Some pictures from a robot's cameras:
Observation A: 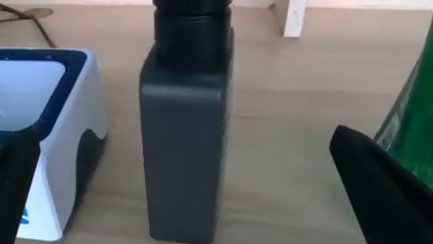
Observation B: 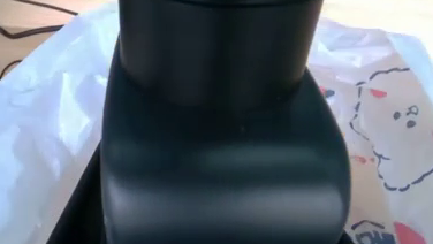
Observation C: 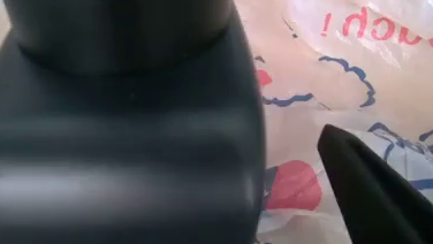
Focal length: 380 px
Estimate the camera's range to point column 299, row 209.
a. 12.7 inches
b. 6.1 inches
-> b
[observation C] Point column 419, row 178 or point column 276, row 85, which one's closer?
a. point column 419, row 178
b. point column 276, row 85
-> a
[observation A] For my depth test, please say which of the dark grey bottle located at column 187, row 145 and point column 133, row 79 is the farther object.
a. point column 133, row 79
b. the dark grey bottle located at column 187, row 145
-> a
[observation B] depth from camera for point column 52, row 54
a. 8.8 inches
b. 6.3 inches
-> b
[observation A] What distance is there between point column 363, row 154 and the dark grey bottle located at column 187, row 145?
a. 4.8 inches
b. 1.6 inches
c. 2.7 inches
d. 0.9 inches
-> c
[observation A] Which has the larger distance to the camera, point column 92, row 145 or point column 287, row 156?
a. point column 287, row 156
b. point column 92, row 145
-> a
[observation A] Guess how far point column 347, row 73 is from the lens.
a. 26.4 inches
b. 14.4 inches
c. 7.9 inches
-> b
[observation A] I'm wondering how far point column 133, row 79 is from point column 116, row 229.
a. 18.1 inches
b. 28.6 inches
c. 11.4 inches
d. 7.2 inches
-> d
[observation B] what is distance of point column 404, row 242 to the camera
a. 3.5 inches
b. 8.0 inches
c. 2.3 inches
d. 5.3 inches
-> b
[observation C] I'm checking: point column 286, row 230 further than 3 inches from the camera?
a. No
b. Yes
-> b
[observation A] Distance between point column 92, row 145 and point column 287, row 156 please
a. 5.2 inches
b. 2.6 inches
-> a
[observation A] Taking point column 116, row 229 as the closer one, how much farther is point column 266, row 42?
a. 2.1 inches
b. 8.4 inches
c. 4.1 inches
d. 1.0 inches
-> b
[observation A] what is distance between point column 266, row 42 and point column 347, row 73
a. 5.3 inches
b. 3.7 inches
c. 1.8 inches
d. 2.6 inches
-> b
